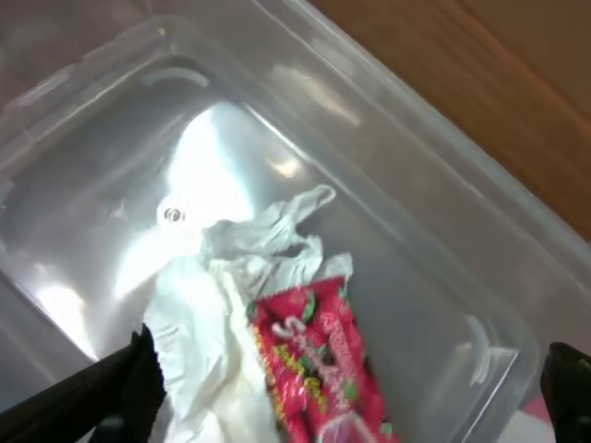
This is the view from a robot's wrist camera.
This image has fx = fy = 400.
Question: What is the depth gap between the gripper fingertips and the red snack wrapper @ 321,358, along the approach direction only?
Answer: 0.073 m

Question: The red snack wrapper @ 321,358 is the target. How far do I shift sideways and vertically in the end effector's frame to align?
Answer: 0.014 m to the left and 0.071 m down

